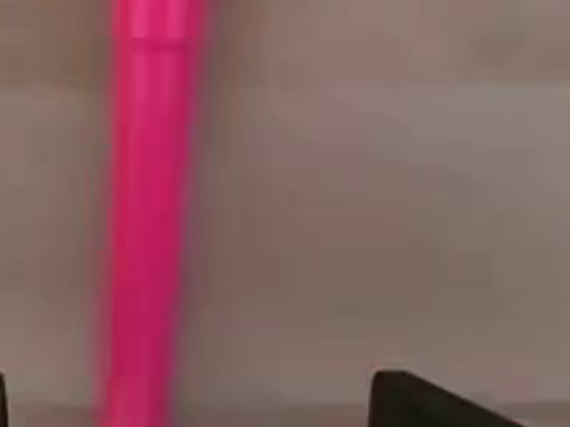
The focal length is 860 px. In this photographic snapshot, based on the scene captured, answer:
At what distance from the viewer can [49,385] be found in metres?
0.124

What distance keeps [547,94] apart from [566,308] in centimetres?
3.2

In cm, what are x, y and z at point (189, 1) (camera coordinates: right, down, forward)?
(-1.2, -2.6, 10.8)

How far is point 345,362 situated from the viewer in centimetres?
13.2

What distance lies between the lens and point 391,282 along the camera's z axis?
13.1 centimetres

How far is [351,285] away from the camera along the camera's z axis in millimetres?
130

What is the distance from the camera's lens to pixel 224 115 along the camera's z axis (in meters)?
0.120

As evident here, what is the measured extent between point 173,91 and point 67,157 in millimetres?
19

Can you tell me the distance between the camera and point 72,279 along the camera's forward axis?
12.1 cm

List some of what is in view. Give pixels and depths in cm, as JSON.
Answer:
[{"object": "pink marker", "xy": [157, 157], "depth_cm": 11.1}]

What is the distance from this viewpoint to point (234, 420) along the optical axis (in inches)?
5.17

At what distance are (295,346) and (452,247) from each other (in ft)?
0.087

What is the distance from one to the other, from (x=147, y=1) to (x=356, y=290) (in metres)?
0.052

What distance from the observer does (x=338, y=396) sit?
134 mm

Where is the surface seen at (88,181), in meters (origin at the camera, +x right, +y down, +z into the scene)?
(-0.028, -0.005, 0.118)
